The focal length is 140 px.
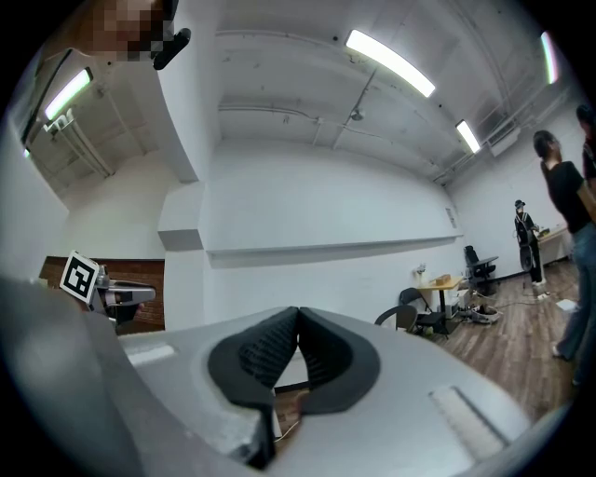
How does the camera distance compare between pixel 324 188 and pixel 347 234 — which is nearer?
pixel 347 234

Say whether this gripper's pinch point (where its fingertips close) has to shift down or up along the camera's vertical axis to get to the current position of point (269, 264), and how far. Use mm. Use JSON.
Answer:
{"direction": "down", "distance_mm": 227}

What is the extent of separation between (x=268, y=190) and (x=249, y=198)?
9.48 inches

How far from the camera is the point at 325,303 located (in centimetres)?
141.0

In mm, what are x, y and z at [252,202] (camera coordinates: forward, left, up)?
(1419, 490, 361)

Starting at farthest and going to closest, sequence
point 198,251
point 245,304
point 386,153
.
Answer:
point 386,153 → point 245,304 → point 198,251

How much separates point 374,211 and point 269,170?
150.5cm

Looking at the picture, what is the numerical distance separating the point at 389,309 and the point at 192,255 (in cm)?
225.1

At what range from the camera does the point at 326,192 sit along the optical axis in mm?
1703

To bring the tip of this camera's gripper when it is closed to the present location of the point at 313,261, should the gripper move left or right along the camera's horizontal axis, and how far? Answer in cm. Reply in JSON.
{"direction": "right", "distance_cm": 16.1}

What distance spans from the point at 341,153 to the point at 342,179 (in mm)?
637

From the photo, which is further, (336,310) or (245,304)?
(336,310)

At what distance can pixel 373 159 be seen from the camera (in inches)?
90.91

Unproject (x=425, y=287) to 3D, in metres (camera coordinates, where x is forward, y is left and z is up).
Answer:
(1.606, -1.865, -0.751)

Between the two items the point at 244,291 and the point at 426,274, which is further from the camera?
the point at 426,274

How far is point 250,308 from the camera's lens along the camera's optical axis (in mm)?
1224

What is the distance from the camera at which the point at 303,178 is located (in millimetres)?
1694

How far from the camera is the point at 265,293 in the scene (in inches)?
51.47

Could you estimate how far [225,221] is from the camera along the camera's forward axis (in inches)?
50.62

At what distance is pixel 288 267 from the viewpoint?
1444mm

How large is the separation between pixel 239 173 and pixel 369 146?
7.238 feet

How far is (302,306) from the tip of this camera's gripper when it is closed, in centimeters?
140.1

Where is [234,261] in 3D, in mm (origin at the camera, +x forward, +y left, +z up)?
(1333, 657, -247)

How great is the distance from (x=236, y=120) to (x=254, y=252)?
176.0 cm

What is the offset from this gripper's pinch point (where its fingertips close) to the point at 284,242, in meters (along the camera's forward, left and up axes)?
(1.247, 0.137, -0.004)

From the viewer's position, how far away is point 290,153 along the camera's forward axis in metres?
1.81

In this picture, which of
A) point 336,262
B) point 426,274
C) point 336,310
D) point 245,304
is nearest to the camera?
point 245,304
